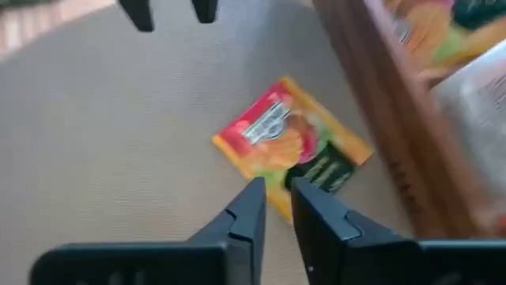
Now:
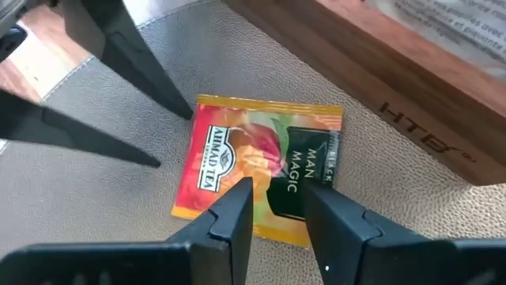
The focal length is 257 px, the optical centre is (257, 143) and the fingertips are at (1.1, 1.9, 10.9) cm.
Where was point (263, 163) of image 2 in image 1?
[298, 150]
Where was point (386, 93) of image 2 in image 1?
[403, 154]
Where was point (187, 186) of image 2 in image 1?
[236, 128]
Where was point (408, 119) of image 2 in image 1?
[406, 180]
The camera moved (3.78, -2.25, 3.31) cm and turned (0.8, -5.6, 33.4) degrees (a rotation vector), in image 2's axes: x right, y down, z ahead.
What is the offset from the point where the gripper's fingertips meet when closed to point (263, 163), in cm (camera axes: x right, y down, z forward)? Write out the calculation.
Same point in image 1: (298, 150)
Lens distortion: small
Without the rotation = (298, 150) rotated by (-0.8, 5.6, -33.4) degrees = (321, 122)
Parallax in x = 321 − 263 = 58 px
Pixels from centre = 321 − 257 = 64 px
Depth = (focal length × move right − pixels from centre × move ahead) ÷ parallax = (257 × 3.78 − 64 × 3.31) ÷ 58 = (971.46 − 211.84) ÷ 58 = 759.62 ÷ 58 = 13.1 cm
Right of the camera = (x − centre x) × depth ÷ focal length = (263 − 257) × 13.1 ÷ 257 = 0.3 cm
Down from the camera = (y − centre y) × depth ÷ focal length = (163 − 143) × 13.1 ÷ 257 = 1.0 cm
Offset = (right, down, depth) − fingertips = (0.3, 1.0, 13.1) − (1.1, 1.9, 10.9) = (-0.8, -0.9, 2.2) cm
Between the fingers? no
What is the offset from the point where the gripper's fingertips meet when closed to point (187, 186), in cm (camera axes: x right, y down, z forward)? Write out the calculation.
Same point in image 1: (236, 128)
Lens distortion: small
Without the rotation = (236, 128) rotated by (-0.8, 5.6, -33.4) degrees = (256, 138)
Parallax in x = 256 − 187 = 69 px
Pixels from centre = 256 − 257 = -1 px
Depth = (focal length × move right − pixels from centre × move ahead) ÷ parallax = (257 × 3.78 − (-1) × 3.31) ÷ 69 = (971.46 − (-3.31)) ÷ 69 = 974.77 ÷ 69 = 14.1 cm
Right of the camera = (x − centre x) × depth ÷ focal length = (187 − 257) × 14.1 ÷ 257 = -3.8 cm
Down from the camera = (y − centre y) × depth ÷ focal length = (186 − 143) × 14.1 ÷ 257 = 2.4 cm
Offset = (right, down, depth) − fingertips = (-3.8, 2.4, 14.1) − (1.1, 1.9, 10.9) = (-4.9, 0.5, 3.2) cm
Between the fingers? no
